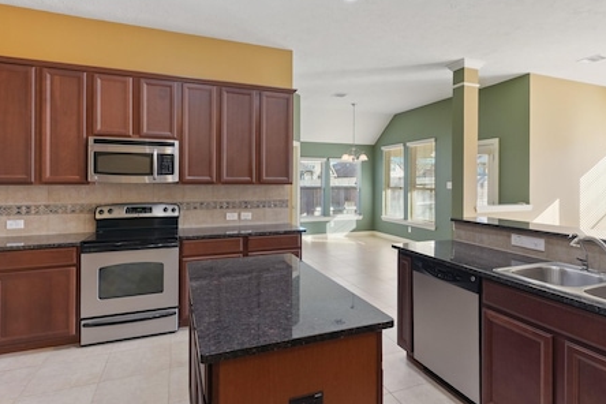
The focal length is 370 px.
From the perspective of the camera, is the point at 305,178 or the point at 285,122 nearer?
the point at 285,122

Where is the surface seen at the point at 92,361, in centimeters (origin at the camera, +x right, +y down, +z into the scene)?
(-165, 124, 307)

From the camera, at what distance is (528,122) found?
16.9 ft

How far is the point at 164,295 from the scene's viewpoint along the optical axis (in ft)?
11.4

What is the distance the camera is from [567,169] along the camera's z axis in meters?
5.46

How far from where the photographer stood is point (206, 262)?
237cm

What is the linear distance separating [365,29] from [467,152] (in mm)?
2182

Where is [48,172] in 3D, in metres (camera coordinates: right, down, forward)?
(-2.22, -0.27, 3.35)

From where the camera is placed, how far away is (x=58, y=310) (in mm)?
3208

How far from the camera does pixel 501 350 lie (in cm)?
202

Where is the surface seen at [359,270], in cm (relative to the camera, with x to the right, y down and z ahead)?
(91, 107, 578)

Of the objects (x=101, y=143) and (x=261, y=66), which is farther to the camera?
(x=261, y=66)

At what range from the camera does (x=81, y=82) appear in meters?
3.39

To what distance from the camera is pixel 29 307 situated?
3151mm

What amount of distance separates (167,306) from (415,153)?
20.9 ft

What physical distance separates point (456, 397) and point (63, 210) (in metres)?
3.74

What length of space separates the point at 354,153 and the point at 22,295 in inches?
280

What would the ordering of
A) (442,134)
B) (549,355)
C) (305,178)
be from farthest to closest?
(305,178) > (442,134) > (549,355)

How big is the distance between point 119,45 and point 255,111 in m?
1.48

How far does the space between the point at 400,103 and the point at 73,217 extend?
235 inches

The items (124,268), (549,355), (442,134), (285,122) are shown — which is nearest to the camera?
(549,355)

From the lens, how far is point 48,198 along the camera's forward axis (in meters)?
3.62

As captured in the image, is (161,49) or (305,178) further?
(305,178)
